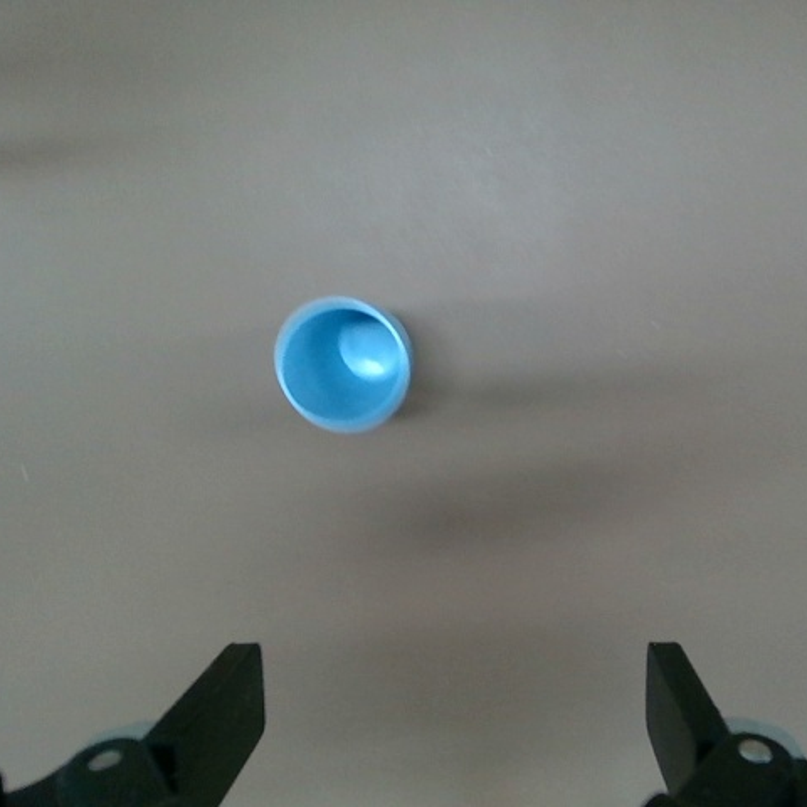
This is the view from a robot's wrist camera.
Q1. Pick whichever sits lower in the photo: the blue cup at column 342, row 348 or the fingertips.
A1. The fingertips.

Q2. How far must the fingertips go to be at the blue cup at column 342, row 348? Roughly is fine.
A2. ~361 millimetres.

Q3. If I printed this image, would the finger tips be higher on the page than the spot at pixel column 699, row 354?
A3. No.

